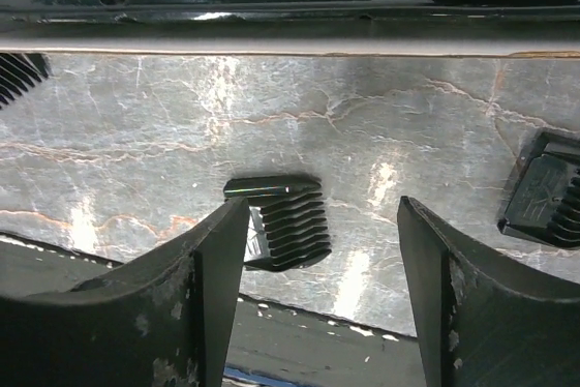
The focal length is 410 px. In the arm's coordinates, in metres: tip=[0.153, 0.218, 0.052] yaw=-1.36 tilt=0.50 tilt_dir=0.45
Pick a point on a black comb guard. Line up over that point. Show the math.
Black comb guard: pixel (573, 183)
Going straight down, the gripper lands at: (335, 159)
Offset right in the image ≈ 0.102 m
Offset up in the image ≈ -0.002 m
Image right, in the arm's axes = (cos(yaw), sin(yaw)) = (cos(-1.36), sin(-1.36)) = (0.209, -0.978)
Image up, in the arm's axes = (-sin(yaw), cos(yaw)) = (0.978, 0.209)
Move = offset right × image right + offset up × image up = 0.102 × (0.209, -0.978) + (-0.002) × (0.978, 0.209) = (0.019, -0.100) m
Goal = tip + move = (0.153, 0.218) + (0.019, -0.100) = (0.172, 0.118) m
Distance to move = √(0.019² + (-0.100)²) = 0.102 m
Lined up already (within 0.02 m)? 0.102 ≥ 0.02, so no
